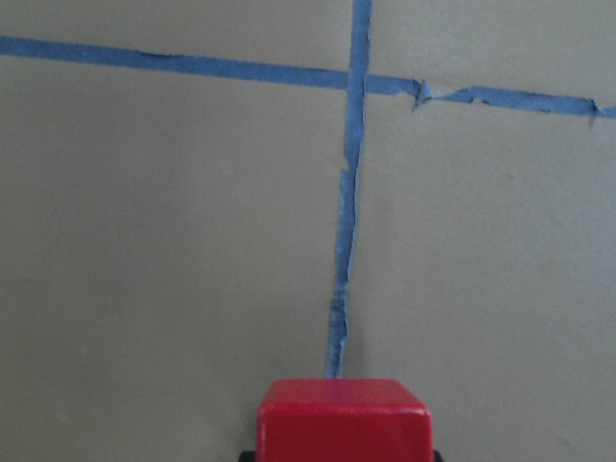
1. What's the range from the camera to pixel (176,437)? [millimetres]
Estimated at 194 mm.
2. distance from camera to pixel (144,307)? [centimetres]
Roughly 20.3 cm from the viewpoint.
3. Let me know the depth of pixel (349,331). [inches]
I'd estimate 8.1 in.
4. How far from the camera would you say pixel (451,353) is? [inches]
It's roughly 8.2 in from the lens.
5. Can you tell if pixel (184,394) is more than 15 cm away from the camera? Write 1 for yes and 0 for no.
1
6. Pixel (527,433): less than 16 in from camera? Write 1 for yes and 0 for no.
1
